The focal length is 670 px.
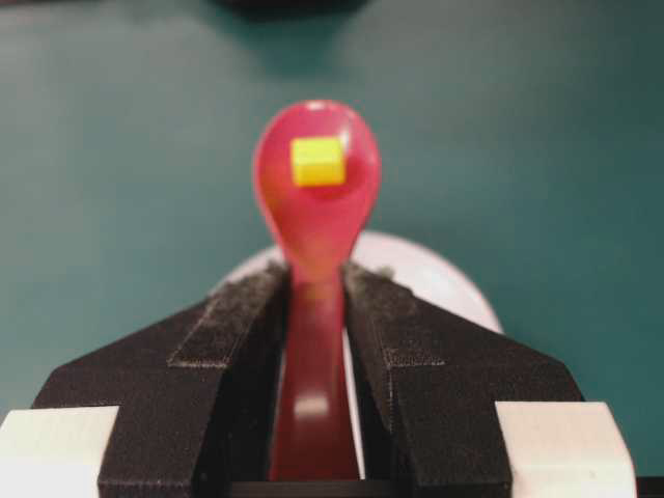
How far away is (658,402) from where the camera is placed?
0.37 m

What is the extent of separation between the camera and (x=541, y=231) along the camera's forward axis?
1.441 feet

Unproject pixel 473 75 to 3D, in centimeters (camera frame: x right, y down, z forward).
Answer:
(11.5, -14.5, 53.3)

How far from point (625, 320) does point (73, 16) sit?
0.53 m

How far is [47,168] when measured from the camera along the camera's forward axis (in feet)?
1.65

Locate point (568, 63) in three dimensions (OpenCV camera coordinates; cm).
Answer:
(19.0, -15.4, 53.4)

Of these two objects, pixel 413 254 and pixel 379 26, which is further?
pixel 379 26

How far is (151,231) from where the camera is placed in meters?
0.46

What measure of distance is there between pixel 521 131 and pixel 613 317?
0.533 feet

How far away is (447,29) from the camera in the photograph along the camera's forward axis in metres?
0.57

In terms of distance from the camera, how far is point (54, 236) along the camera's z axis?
0.47 metres

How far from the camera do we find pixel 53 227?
1.541ft

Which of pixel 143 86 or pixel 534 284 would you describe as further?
pixel 143 86

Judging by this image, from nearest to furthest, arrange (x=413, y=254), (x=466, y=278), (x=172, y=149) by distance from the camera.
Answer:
(x=413, y=254) < (x=466, y=278) < (x=172, y=149)

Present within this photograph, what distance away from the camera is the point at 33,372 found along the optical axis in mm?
403

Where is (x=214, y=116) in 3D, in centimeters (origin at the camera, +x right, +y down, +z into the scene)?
(-8.8, -11.1, 52.5)

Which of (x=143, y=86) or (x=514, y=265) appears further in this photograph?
(x=143, y=86)

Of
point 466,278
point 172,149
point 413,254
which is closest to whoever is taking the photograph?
point 413,254

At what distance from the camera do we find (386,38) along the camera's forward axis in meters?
0.57

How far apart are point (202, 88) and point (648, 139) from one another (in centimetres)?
34.0

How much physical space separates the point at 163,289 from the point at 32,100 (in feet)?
0.77

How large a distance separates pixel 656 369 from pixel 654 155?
17.0 centimetres

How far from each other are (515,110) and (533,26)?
106 mm
